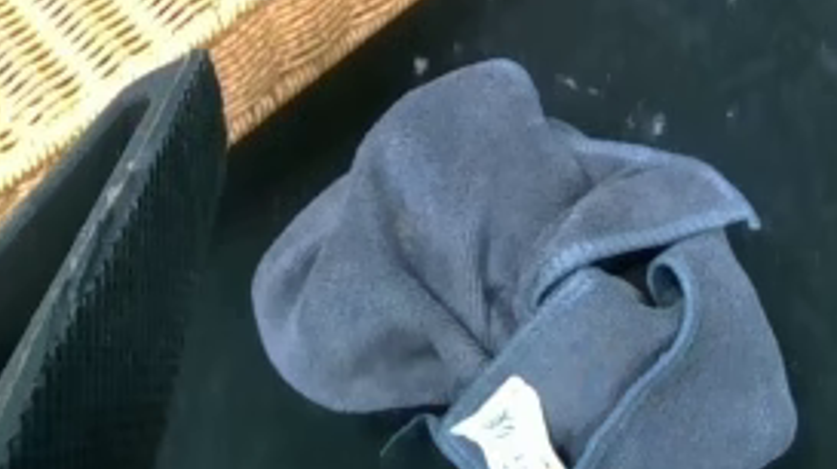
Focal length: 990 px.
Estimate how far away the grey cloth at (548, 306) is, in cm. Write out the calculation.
Real span ~ 14.8 cm
Opposite edges: (339, 181), (786, 449)
Span in the image = sqrt((786 - 339)**2 + (449 - 181)**2) = 521 px
Depth = focal length * real span / span in the image = 990 * 14.8 / 521 = 28.1 cm
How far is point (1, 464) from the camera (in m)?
0.070
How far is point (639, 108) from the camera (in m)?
0.366
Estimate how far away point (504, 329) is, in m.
0.274
